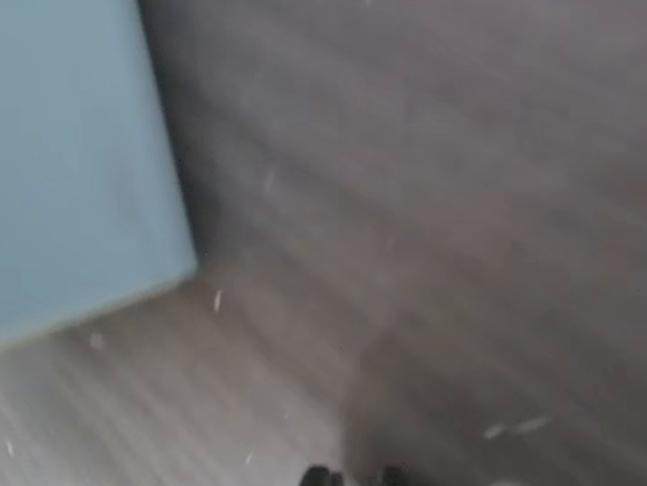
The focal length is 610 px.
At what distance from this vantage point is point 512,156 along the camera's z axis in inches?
3.14

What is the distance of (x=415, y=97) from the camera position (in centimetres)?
8.7

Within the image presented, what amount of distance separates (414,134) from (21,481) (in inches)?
6.12

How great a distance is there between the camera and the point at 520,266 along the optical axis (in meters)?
0.082

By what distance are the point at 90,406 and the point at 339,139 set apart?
9.7 cm

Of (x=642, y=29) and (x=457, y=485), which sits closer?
(x=642, y=29)

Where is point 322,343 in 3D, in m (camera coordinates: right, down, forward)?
(0.000, 0.015, 0.107)

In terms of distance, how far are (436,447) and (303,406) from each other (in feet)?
0.085

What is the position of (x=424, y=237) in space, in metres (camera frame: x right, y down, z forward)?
(0.015, -0.001, 0.091)

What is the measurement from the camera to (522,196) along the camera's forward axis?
0.263ft

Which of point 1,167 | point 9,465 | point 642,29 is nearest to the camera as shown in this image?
point 642,29

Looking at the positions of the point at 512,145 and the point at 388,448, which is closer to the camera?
the point at 512,145

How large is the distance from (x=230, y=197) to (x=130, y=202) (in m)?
0.018

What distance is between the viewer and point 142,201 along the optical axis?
0.356ft

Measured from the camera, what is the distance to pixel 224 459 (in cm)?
12.9

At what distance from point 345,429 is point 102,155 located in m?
0.059

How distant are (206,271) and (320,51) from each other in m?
0.048

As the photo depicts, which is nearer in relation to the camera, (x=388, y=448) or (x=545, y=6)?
(x=545, y=6)

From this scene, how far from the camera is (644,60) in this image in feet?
0.221

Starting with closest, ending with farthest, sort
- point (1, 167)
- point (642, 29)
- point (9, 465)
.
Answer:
point (642, 29)
point (1, 167)
point (9, 465)

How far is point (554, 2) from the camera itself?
72mm

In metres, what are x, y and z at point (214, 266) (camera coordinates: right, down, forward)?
(-0.020, 0.003, 0.121)

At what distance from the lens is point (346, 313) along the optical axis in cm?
10.3
